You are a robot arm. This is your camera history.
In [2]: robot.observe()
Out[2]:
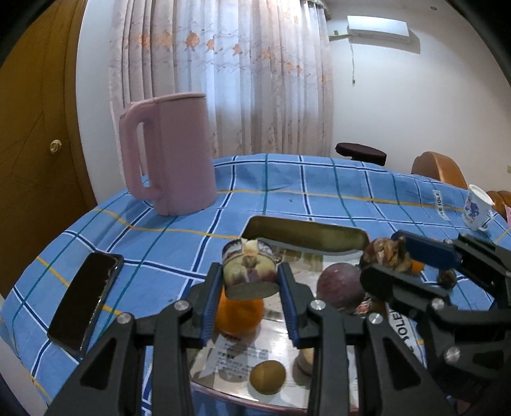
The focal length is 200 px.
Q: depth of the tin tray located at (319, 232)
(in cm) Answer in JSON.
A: {"result_cm": 23.0}
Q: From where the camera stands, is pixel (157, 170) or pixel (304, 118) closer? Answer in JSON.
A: {"result": "pixel (157, 170)"}
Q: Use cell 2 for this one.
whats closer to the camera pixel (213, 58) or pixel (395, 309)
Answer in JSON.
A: {"result": "pixel (395, 309)"}
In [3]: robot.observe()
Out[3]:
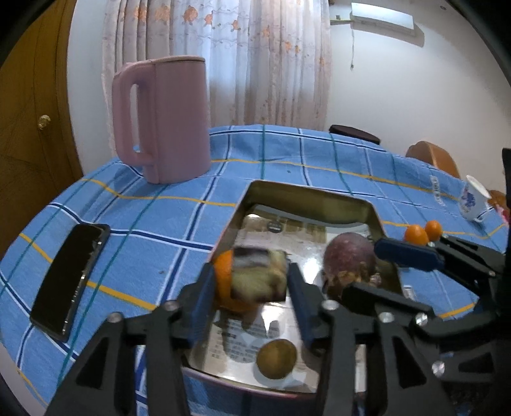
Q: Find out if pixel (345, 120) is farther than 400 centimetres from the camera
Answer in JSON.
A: {"result": false}
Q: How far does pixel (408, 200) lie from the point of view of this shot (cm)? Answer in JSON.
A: {"result_cm": 30.1}
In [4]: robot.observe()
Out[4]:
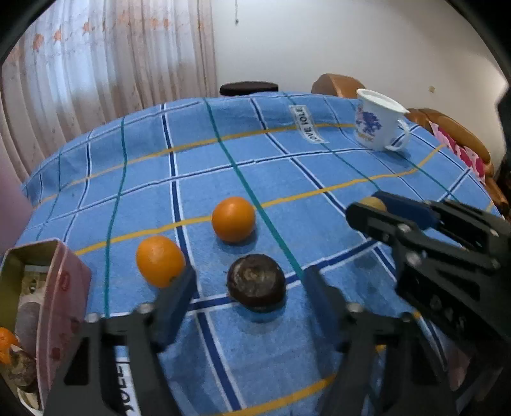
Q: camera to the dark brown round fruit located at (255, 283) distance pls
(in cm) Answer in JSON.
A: {"result_cm": 11.3}
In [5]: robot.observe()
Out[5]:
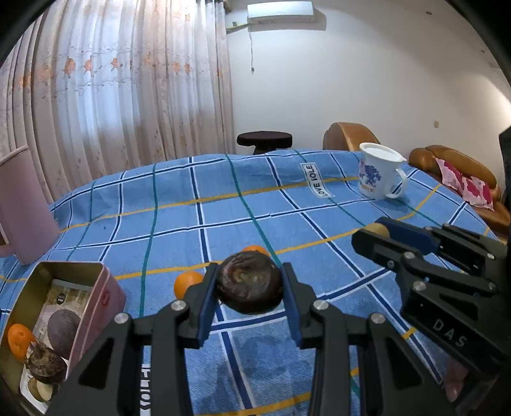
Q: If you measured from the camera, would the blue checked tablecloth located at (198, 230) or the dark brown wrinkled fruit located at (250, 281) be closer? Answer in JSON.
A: {"result": "dark brown wrinkled fruit"}
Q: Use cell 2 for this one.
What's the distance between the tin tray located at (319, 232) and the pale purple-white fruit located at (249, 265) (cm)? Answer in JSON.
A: {"result_cm": 15.5}
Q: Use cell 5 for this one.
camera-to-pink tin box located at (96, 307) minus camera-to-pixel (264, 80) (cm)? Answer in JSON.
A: {"result_cm": -188.3}
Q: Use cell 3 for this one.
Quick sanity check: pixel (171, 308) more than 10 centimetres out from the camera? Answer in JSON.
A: {"result": false}
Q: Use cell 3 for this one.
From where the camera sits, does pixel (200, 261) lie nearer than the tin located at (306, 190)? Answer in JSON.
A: {"result": true}
